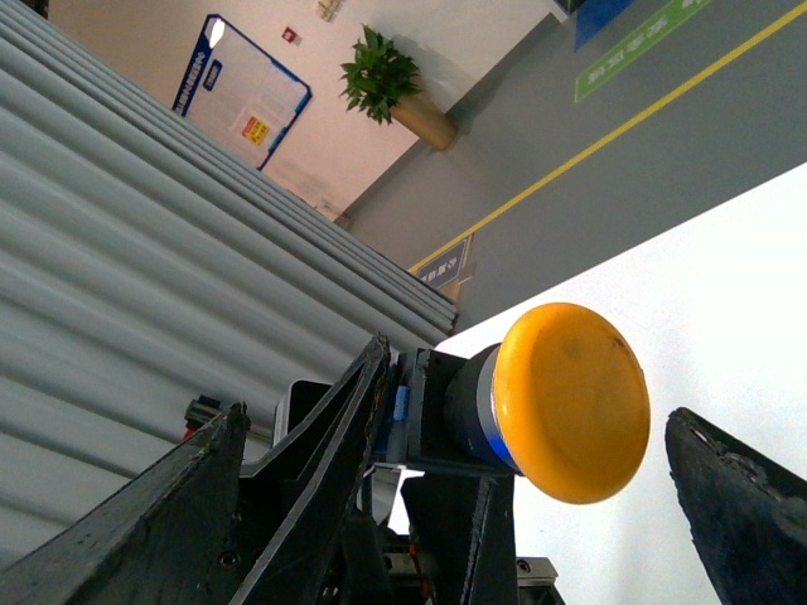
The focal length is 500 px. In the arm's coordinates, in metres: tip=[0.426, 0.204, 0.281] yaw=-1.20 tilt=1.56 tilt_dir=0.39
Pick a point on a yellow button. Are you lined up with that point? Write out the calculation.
Yellow button: pixel (574, 403)
Going straight down, the gripper lands at: (474, 438)
Error right in the picture ≈ 0.021 m
Error up in the picture ≈ -0.006 m (as if seen from straight overhead; perspective puts the point's pixel above the landing spot)
Picture right, in the arm's axes = (cos(yaw), sin(yaw)) = (cos(-1.20), sin(-1.20)) = (0.362, -0.932)
Picture up, in the arm's axes = (-sin(yaw), cos(yaw)) = (0.932, 0.362)
Move = error right × picture right + error up × picture up = 0.021 × (0.362, -0.932) + (-0.006) × (0.932, 0.362) = (0.002, -0.022) m
Target = tip + move = (0.426, 0.204) + (0.002, -0.022) = (0.428, 0.182) m
Length of the move = √(0.002² + (-0.022)²) = 0.022 m
Lined up (within 0.02 m)? 0.022 ≥ 0.02, so no
